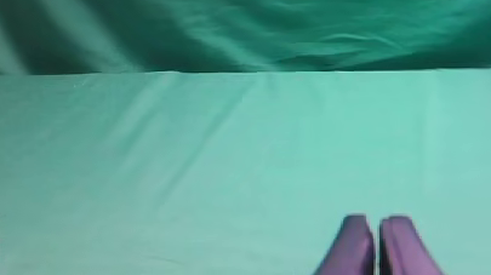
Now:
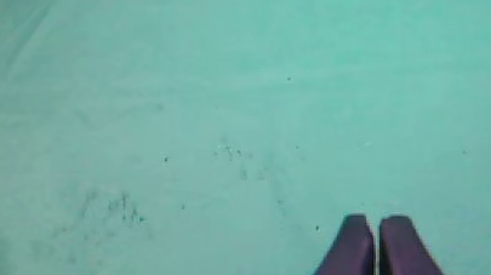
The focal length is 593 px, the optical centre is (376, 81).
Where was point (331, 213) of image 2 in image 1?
out of view
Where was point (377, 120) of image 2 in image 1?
out of view
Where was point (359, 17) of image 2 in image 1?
[466, 213]
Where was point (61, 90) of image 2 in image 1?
[203, 239]
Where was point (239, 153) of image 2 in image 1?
out of view
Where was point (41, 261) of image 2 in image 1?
out of view
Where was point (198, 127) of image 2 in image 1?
out of view
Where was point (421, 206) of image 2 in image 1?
out of view
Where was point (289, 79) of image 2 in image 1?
hidden
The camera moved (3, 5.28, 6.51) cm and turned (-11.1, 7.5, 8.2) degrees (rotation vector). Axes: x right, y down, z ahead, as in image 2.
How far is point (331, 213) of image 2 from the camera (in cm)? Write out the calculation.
In image 1: out of view, so can't triangulate
Depth by eye ≈ 30.1 cm
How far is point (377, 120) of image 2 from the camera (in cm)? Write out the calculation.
In image 1: out of view, so can't triangulate
Depth by eye ≈ 35.1 cm
